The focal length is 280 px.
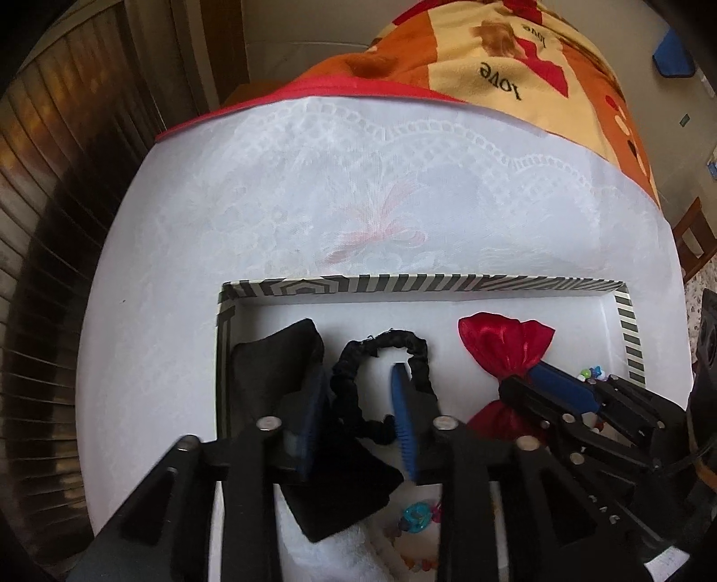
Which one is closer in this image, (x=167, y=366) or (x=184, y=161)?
(x=167, y=366)

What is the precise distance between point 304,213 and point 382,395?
123 mm

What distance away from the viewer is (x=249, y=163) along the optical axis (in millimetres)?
167

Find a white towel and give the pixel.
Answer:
(345,551)

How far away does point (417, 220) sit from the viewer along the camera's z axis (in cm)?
17.5

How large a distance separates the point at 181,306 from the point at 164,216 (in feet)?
0.249

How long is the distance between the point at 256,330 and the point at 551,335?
18.7cm

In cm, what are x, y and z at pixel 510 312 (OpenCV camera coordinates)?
(11.2, 1.0, 18.0)

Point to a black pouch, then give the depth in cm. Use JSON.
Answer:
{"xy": [274, 363], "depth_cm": 11.7}

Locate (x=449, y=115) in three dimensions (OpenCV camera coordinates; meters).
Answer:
(0.072, -0.146, 0.173)

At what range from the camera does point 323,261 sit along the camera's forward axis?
0.566 ft

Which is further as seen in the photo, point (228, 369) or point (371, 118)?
point (371, 118)

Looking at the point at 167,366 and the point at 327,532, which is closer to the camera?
the point at 327,532

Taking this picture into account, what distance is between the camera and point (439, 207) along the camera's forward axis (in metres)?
0.175

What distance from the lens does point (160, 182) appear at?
0.170 m

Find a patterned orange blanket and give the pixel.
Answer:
(516, 54)

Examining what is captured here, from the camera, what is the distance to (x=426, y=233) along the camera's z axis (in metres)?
0.175

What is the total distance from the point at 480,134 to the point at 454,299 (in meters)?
0.138

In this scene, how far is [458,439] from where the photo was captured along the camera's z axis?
0.068 meters

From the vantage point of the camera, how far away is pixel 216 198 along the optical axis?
0.167 m
